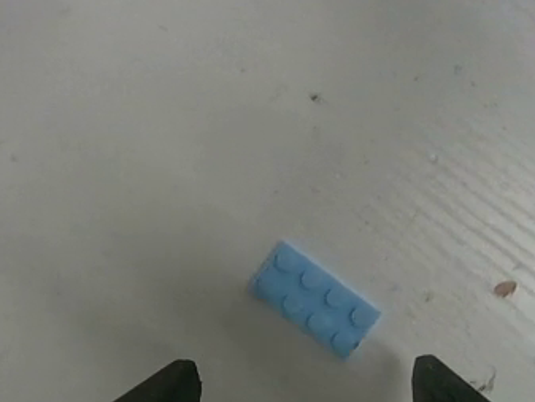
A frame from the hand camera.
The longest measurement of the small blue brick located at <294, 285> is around 3.2 centimetres.
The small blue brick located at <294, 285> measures 1.6 centimetres across.
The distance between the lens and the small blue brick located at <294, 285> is 16.3 centimetres.
